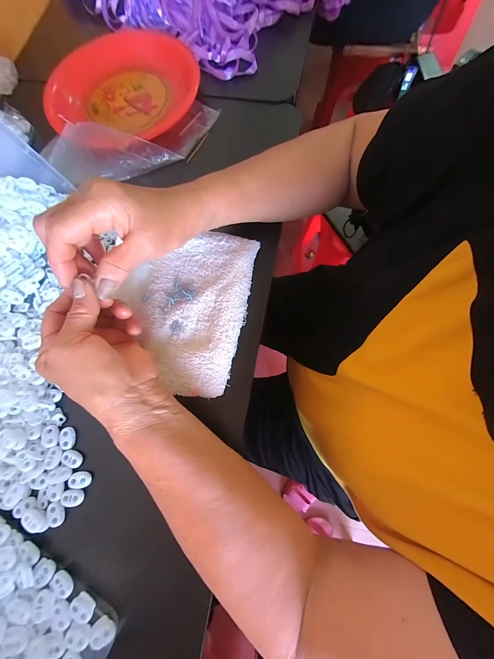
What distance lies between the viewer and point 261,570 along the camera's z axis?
0.609ft

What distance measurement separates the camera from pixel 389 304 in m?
0.409

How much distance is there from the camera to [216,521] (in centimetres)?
19.1

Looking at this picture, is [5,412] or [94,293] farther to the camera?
[5,412]

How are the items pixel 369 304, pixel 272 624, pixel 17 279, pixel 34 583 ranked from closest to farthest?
pixel 272 624
pixel 34 583
pixel 17 279
pixel 369 304

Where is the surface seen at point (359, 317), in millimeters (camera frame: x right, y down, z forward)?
(201, -22, 443)

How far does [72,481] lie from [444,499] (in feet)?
1.057

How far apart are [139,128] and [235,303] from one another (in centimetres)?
32.8

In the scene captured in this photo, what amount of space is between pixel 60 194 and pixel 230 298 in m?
0.277

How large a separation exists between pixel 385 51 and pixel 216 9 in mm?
770

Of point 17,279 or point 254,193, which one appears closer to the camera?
point 254,193

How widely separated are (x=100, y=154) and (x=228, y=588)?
1.541 feet

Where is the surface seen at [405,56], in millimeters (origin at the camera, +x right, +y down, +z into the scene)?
(509, -875, 795)

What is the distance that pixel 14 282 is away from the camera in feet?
0.976

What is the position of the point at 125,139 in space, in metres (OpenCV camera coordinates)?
(-0.152, -0.237, 0.310)

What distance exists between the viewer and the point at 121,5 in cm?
41.4

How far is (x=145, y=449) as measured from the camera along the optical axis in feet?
0.637

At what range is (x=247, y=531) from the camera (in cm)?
19.3

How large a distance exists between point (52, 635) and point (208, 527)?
195mm

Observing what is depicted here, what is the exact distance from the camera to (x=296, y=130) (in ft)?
1.383

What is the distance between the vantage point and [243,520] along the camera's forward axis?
195 millimetres

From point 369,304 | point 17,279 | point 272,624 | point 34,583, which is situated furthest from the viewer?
point 369,304
